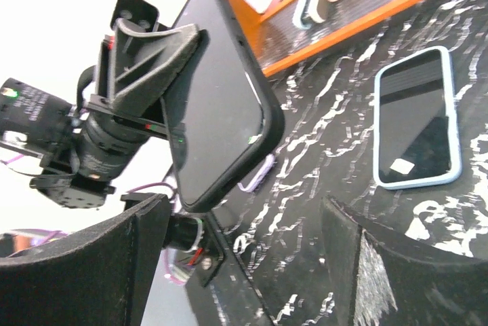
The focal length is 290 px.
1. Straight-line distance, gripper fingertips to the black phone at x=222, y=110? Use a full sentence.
The distance from the fingertips to the black phone at x=222, y=110 is 0.046m.
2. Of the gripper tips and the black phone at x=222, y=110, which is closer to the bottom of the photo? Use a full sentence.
The gripper tips are closer to the bottom edge than the black phone at x=222, y=110.
